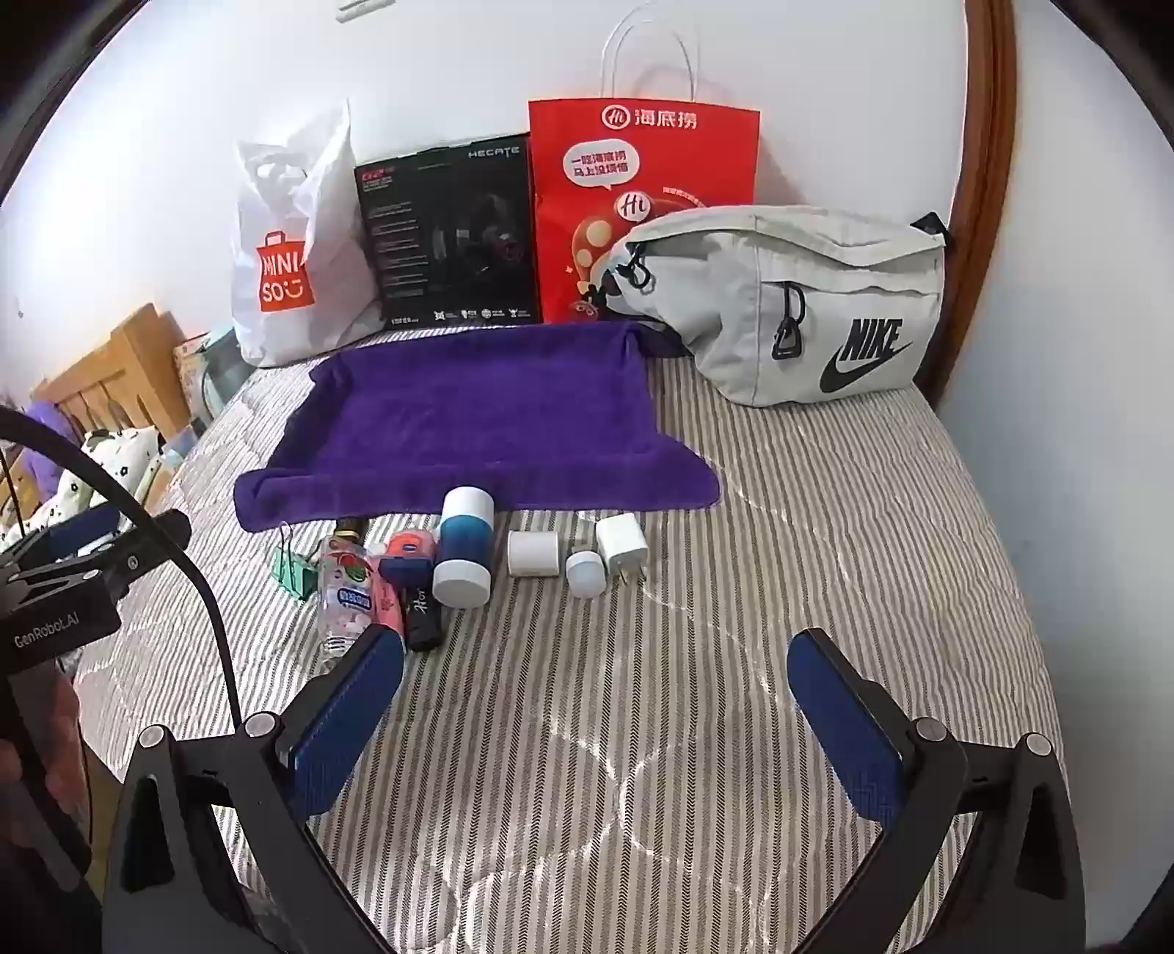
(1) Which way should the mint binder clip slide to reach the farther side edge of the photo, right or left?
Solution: right
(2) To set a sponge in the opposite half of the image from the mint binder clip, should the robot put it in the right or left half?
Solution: right
